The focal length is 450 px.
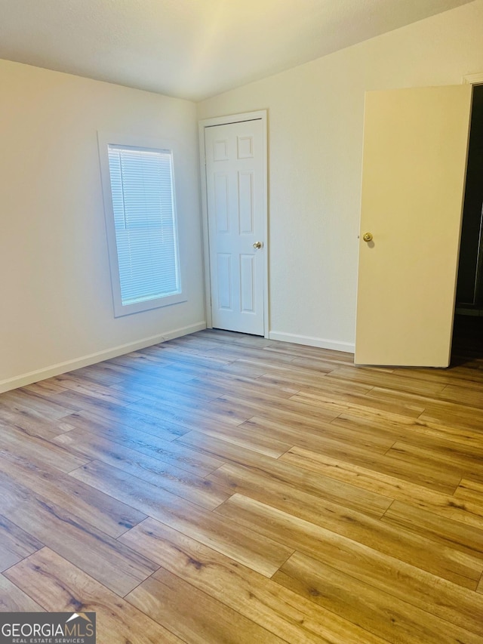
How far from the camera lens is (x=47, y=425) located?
2869mm

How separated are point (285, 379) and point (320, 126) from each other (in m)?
2.21

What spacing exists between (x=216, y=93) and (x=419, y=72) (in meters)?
1.92

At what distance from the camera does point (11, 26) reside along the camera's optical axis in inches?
107

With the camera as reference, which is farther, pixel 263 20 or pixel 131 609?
pixel 263 20

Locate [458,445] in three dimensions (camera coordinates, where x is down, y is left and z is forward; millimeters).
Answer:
(681, -1201, 2500)

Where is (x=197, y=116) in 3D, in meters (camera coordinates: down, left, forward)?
(-2.13, 0.46, 4.70)

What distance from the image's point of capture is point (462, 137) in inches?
126

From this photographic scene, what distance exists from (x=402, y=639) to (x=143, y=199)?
12.7 feet

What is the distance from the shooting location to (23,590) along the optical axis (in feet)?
5.22

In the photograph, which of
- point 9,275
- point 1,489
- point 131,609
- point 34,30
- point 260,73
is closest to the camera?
point 131,609

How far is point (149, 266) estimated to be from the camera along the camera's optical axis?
4438mm

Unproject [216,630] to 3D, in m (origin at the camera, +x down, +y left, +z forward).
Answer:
(0.97, 0.08, 1.42)

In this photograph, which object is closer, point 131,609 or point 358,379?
point 131,609

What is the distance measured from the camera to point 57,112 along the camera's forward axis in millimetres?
3490

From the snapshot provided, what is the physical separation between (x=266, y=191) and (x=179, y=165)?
0.95 metres

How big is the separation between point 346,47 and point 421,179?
1.29 metres

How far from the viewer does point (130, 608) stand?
1514 mm

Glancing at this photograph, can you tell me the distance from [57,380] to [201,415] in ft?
4.66

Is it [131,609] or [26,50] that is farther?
[26,50]

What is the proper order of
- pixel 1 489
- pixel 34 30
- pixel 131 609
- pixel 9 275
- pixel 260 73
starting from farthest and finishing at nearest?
1. pixel 260 73
2. pixel 9 275
3. pixel 34 30
4. pixel 1 489
5. pixel 131 609

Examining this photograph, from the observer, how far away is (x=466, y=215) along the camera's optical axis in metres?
5.36

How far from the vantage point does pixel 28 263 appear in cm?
345
